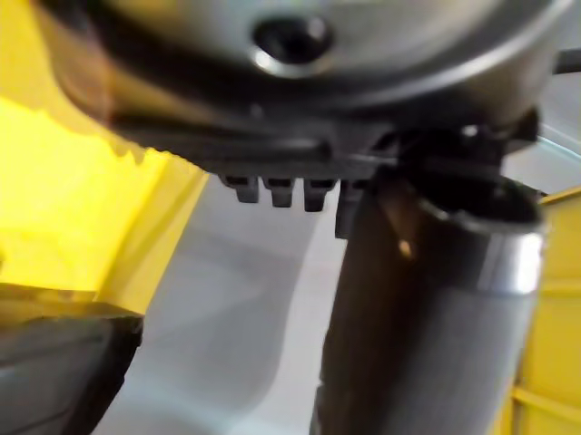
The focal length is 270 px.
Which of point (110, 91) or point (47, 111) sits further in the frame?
point (47, 111)

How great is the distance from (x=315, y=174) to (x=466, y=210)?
0.038 metres

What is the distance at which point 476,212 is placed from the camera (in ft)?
0.135

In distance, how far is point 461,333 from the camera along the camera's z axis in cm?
4.0

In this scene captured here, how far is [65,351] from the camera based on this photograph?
6.35 inches

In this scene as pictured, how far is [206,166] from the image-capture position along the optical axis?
7.1 cm

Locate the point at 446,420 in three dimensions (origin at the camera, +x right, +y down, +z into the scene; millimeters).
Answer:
(23, 30, 44)

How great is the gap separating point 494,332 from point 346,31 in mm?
48

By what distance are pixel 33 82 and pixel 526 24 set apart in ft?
0.565

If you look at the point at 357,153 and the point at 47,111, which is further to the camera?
the point at 47,111

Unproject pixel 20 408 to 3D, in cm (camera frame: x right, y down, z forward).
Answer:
(-14.0, 8.7, 13.1)

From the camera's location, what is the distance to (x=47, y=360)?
14.7 centimetres

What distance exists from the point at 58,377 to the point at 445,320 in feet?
0.707

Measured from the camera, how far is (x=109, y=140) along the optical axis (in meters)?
0.182

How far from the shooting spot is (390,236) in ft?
0.150

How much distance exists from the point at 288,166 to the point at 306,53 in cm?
2.8

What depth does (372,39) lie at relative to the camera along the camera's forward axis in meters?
0.038

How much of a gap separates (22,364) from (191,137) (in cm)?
16.1

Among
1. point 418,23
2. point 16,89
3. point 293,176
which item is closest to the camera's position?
point 418,23

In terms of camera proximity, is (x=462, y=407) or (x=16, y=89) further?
(x=16, y=89)

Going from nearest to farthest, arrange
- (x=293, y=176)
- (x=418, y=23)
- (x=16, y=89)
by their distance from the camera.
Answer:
(x=418, y=23) → (x=293, y=176) → (x=16, y=89)

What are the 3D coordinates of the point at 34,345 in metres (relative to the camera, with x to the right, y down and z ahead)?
(-0.140, 0.059, 0.140)

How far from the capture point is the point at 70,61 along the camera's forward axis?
4.4 centimetres
